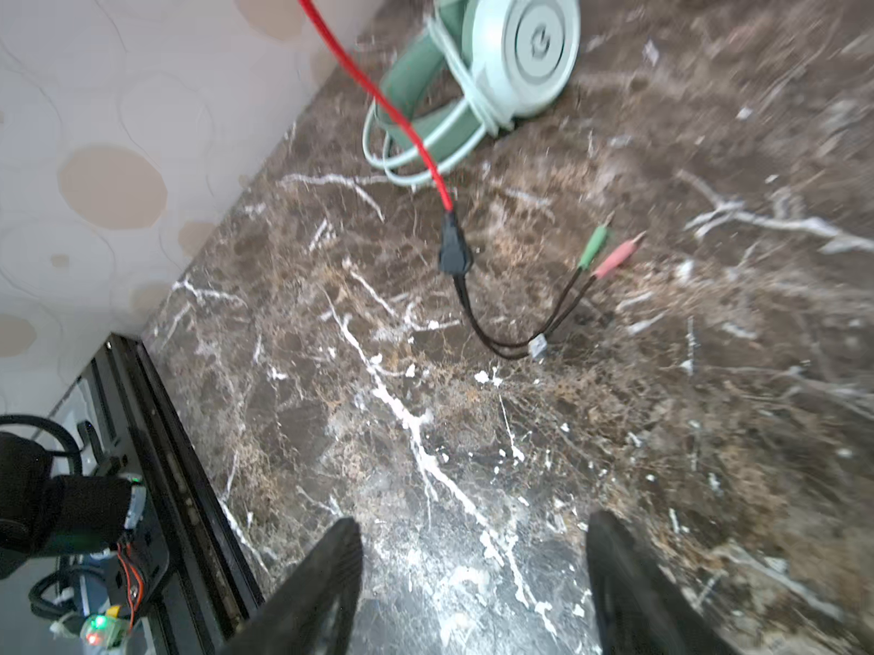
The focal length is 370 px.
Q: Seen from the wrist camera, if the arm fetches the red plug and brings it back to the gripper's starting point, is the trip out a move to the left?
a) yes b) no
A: b
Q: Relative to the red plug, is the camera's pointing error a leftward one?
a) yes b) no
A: a
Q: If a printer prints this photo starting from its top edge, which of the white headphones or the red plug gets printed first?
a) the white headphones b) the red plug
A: a
